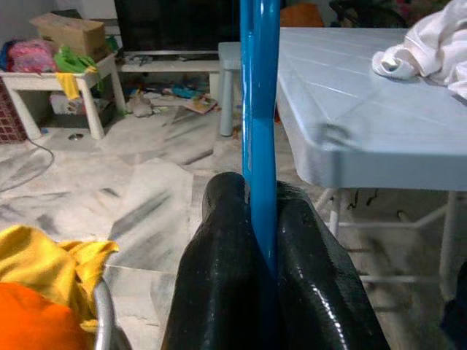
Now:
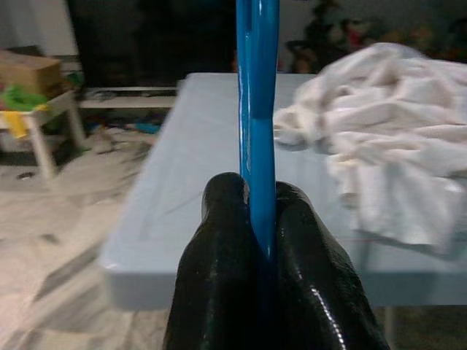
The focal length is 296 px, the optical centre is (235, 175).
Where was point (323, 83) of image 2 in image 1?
[445, 18]
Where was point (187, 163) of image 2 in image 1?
[322, 90]
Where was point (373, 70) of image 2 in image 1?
out of view
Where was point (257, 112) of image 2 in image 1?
moved
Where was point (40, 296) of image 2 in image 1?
[111, 239]
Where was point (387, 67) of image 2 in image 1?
out of view
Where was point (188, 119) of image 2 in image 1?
[292, 61]
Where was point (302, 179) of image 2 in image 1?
[431, 102]
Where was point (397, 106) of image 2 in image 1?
out of view
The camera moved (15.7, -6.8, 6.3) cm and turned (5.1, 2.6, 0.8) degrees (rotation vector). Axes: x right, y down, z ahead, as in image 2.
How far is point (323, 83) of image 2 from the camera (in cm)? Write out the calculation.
In image 1: (445, 18)
Lens distortion: small
With the camera's turn undone = (445, 18) rotated by (-5.1, -2.6, -0.8) degrees = (416, 52)
Shift in x = 416 − 323 = 93 px
Pixels from centre = 416 − 235 = 181 px
Depth = (focal length × move right − pixels from centre × move ahead) / shift = (296 × 15.7 − 181 × 6.3) / 93 = (4647.2 − 1140.3) / 93 = 3506.9 / 93 = 37.7 cm
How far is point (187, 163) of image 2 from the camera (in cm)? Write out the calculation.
In image 1: (322, 90)
Lens distortion: small
With the camera's turn undone = (322, 90) rotated by (-5.1, -2.6, -0.8) degrees = (305, 118)
Shift in x = 305 − 187 = 118 px
Pixels from centre = 305 − 235 = 70 px
Depth = (focal length × move right − pixels from centre × move ahead) / shift = (296 × 15.7 − 70 × 6.3) / 118 = (4647.2 − 441) / 118 = 4206.2 / 118 = 35.6 cm
